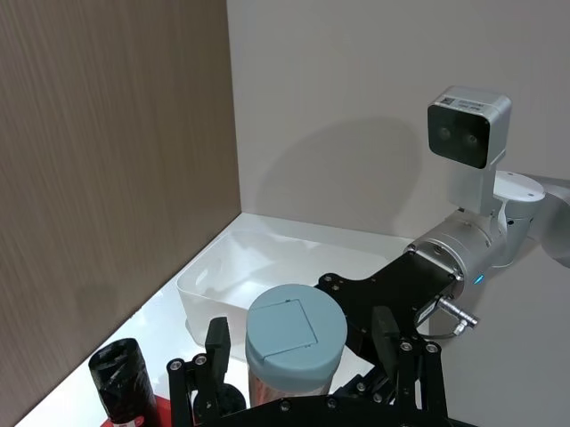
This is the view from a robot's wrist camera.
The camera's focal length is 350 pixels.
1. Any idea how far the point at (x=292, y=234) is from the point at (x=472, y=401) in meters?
Approximately 0.735 m.
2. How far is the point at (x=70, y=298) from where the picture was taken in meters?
Approximately 0.502 m.
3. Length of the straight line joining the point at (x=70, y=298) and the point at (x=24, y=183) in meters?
Approximately 0.181 m.
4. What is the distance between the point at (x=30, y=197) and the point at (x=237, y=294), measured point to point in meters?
Approximately 0.372 m.
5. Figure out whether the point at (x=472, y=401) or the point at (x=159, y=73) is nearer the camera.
The point at (x=159, y=73).
